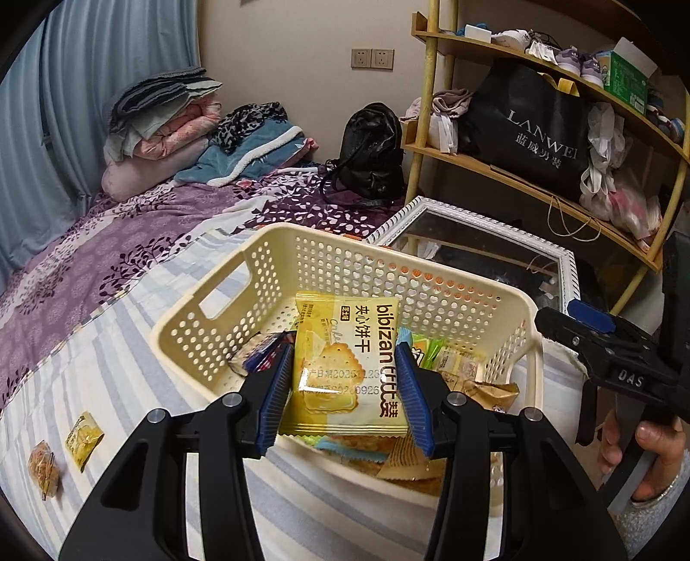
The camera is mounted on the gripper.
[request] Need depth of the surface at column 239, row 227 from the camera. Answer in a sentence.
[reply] The z-distance from the camera to the surface at column 239, row 227 is 67.1cm.
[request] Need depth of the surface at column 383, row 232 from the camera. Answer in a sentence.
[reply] The z-distance from the camera to the surface at column 383, row 232 is 49.6cm.
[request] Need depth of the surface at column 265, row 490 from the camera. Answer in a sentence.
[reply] The z-distance from the camera to the surface at column 265, row 490 is 17.0cm.
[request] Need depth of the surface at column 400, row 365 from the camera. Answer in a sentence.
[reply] The z-distance from the camera to the surface at column 400, row 365 is 10.7cm.
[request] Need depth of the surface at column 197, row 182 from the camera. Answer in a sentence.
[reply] The z-distance from the camera to the surface at column 197, row 182 is 93.0cm.
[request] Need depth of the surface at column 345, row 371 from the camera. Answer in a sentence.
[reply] The z-distance from the camera to the surface at column 345, row 371 is 11.3cm.
